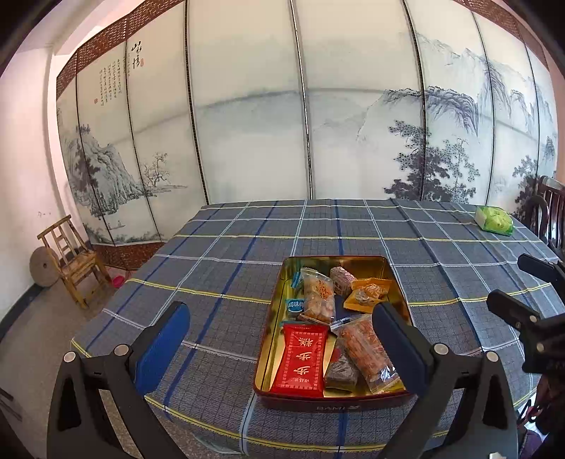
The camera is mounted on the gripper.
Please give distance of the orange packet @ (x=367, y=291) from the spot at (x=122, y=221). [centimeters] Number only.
157.2

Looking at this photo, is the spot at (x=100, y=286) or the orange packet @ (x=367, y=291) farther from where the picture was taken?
spot at (x=100, y=286)

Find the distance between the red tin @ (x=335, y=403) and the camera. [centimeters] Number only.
15.5

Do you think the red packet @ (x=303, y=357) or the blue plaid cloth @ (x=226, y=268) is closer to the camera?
red packet

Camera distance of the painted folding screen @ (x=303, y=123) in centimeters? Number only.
76.8

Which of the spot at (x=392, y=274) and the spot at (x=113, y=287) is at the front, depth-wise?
spot at (x=392, y=274)

